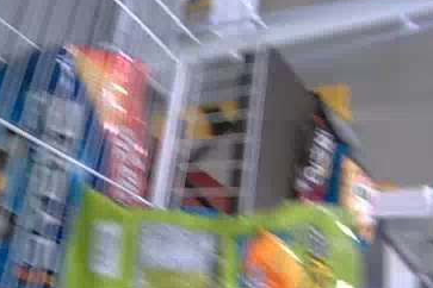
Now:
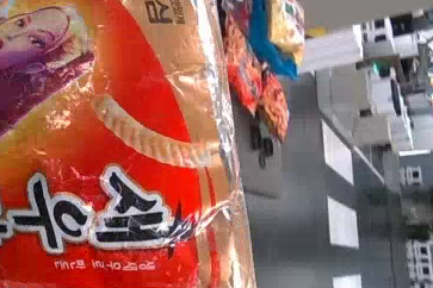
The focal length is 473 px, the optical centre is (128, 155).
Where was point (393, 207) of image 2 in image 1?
out of view
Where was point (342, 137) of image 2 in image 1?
[409, 263]
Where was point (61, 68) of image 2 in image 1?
out of view
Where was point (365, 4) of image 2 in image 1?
out of view
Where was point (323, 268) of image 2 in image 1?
out of view
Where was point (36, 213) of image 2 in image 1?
out of view
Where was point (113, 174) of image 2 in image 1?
out of view
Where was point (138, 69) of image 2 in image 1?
out of view
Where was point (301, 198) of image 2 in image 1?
out of view
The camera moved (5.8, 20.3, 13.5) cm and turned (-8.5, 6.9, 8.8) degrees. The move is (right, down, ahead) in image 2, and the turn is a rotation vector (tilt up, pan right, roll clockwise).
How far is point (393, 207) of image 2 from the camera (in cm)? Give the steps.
In image 1: out of view, so can't triangulate
Estimated depth ≈ 819.9 cm
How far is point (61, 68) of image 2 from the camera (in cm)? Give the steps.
In image 1: out of view, so can't triangulate
Estimated depth ≈ 15.9 cm
